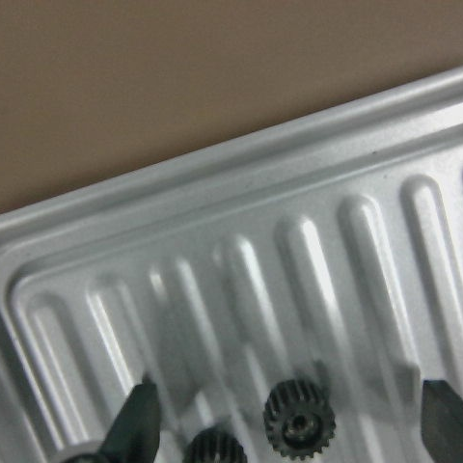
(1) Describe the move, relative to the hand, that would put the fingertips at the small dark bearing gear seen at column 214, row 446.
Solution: left by 2.4 cm; down by 0.9 cm; back by 1.8 cm
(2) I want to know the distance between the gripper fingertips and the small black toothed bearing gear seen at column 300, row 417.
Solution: 2.1 cm
